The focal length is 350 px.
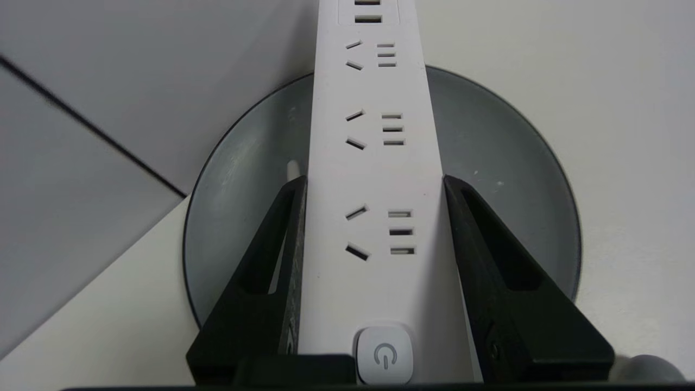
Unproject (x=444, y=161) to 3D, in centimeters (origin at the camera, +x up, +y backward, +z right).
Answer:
(2.1, -23.4, 6.7)

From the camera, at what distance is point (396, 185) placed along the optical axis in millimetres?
120

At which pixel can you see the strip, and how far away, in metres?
[375,162], 0.125 metres

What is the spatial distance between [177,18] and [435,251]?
151 mm

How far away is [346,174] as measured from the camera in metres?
0.123

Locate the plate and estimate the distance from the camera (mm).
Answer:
[505,178], 218 mm

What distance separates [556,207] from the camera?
0.678 feet

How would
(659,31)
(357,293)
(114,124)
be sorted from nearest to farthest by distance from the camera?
(357,293)
(114,124)
(659,31)

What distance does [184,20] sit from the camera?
0.529 feet

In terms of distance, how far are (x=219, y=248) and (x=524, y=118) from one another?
219mm

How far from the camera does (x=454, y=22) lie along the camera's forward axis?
0.959 ft

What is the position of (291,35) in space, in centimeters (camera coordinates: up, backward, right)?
(9.9, -22.1, -3.3)

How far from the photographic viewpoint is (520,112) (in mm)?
251

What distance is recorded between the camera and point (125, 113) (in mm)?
170

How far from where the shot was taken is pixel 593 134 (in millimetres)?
237

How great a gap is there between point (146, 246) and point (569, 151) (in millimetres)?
297

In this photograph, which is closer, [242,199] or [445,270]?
[445,270]

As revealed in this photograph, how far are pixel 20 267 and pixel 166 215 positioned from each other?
0.267ft

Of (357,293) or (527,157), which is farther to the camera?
(527,157)
